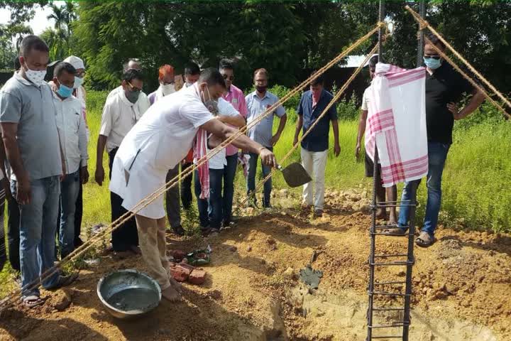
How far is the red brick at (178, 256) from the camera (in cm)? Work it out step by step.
Edge pixels: (169, 255), (185, 255)
True size: about 16.6 cm
Apparent size = 185 - 169 = 16 px
Focal length: about 430 px
Distance = focal length * true size / apparent size = 430 * 16.6 / 16 = 446.1 cm
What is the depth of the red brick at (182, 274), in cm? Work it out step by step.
Edge pixels: (170, 270), (191, 270)
True size: about 19.6 cm
Apparent size = 191 - 170 = 21 px
Distance = focal length * true size / apparent size = 430 * 19.6 / 21 = 401.3 cm
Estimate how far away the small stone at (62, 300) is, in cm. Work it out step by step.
Edge pixels: (69, 289), (58, 311)
True size: about 18.7 cm
Apparent size = sqrt((69 - 58)^2 + (311 - 289)^2) = 25 px
Distance = focal length * true size / apparent size = 430 * 18.7 / 25 = 321.6 cm
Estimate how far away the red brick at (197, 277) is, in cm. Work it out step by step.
Edge pixels: (188, 277), (206, 277)
True size: about 16.6 cm
Apparent size = 206 - 188 = 18 px
Distance = focal length * true size / apparent size = 430 * 16.6 / 18 = 396.6 cm
